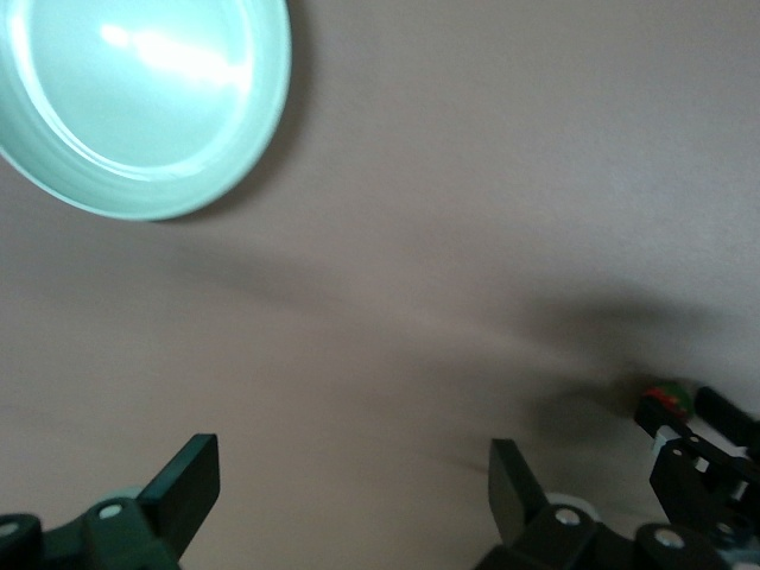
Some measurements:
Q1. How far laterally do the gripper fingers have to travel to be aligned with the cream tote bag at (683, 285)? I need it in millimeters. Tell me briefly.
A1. I can't spot any cream tote bag.

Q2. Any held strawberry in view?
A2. yes

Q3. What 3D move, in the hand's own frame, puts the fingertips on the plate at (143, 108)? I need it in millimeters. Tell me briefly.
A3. Approximately 138 millimetres left, 163 millimetres up and 132 millimetres forward.

